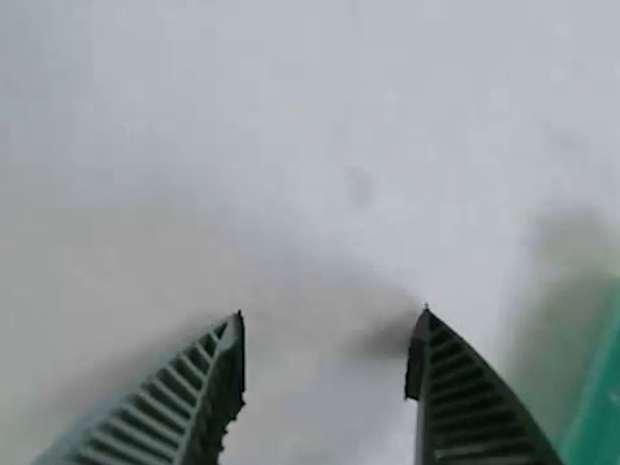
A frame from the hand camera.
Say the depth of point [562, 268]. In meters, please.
0.145 meters
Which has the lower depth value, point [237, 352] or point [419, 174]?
point [237, 352]
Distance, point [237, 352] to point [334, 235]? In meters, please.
0.039 meters
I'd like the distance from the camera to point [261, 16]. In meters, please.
0.138 meters
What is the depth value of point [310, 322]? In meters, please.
0.142 meters
